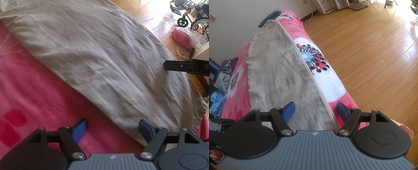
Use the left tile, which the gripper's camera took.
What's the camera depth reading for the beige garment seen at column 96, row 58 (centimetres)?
16.8cm

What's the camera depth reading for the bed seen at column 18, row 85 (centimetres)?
14.3cm

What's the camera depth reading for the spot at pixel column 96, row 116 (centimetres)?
15.1cm

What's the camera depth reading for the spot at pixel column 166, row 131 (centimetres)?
8.4cm

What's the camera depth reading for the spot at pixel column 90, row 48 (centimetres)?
17.4cm

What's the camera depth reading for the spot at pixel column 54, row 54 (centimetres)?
15.7cm

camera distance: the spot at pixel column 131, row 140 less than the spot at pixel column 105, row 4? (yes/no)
yes

